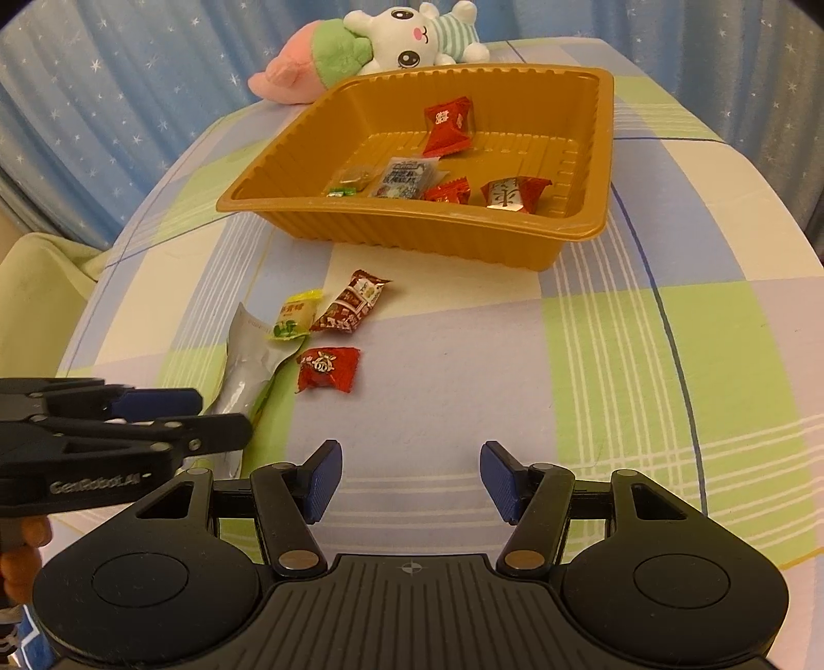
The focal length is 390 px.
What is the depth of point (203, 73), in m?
0.582
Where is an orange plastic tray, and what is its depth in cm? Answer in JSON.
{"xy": [542, 119], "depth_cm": 27.5}
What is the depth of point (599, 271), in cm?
21.3
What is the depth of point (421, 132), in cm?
33.9
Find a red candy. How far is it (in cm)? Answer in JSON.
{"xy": [330, 366], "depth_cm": 21.3}
